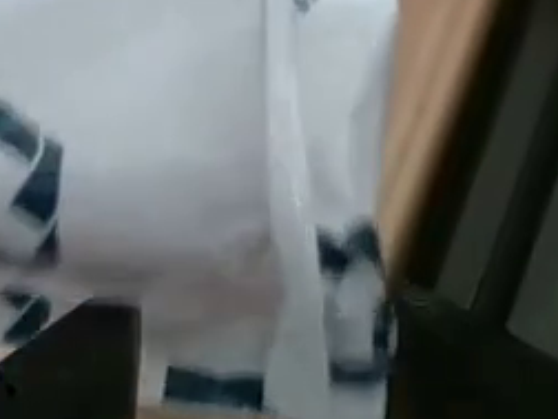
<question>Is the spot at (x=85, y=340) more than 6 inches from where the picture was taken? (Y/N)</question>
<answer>N</answer>
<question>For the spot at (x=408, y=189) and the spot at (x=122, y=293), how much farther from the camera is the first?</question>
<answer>1.8 inches</answer>
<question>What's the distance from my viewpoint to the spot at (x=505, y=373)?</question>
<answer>3.0 inches</answer>
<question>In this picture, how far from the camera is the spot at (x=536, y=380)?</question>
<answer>3.0 inches</answer>
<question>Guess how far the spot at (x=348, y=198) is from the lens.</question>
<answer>3.5 inches</answer>
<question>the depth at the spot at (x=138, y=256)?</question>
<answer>3.5 inches</answer>
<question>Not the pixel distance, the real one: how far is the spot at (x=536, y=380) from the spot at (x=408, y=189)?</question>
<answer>2.6 inches</answer>
